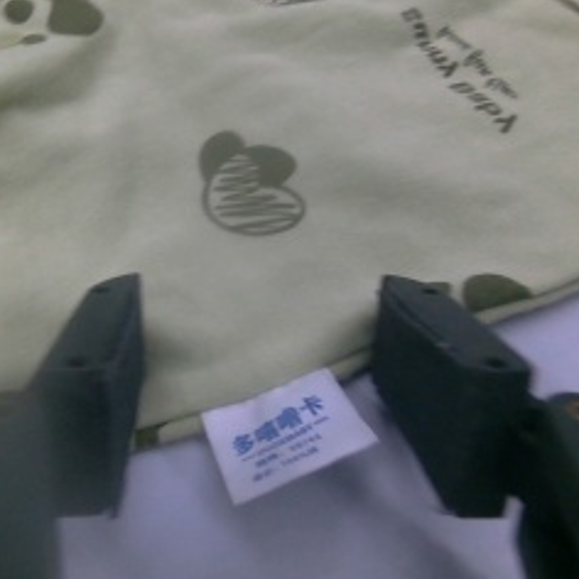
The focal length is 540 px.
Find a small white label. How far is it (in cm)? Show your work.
Location: (288, 445)
Endpoints: (217, 461), (353, 403)
Apparent span = √((353 − 217)² + (461 − 403)²) = 148 px
Actual span ≈ 2.3 cm
Distance = focal length × actual span ÷ apparent span = 540 × 2.3 ÷ 148 = 8.4 cm
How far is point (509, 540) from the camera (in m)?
0.078
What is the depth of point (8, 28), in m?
0.149
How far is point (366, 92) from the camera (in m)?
0.131
